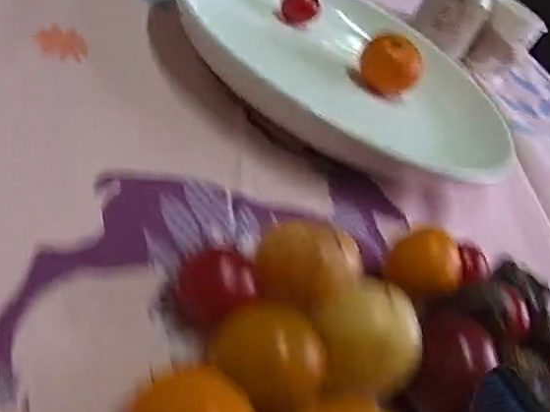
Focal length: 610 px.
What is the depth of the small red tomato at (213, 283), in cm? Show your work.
Actual size: about 2.9 cm
Edge pixels: (179, 309), (248, 259)
Size in pixels = sqrt((248 - 179)^2 + (309 - 259)^2) = 85 px
Depth = focal length * actual size / size in pixels = 610 * 2.9 / 85 = 20.8 cm
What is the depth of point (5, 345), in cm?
17.8
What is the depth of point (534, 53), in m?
1.33
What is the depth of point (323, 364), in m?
0.18
